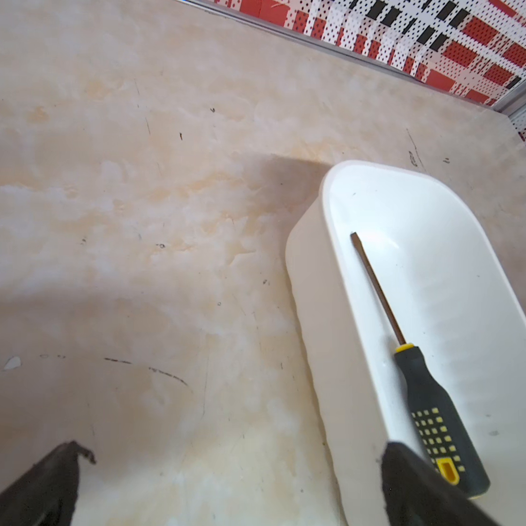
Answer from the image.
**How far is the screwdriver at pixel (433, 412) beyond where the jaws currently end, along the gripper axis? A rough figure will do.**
4 inches.

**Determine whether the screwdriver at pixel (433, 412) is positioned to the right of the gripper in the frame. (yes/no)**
Yes.

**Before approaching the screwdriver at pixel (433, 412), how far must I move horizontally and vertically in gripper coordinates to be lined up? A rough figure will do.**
Right by 6 inches, down by 3 inches.

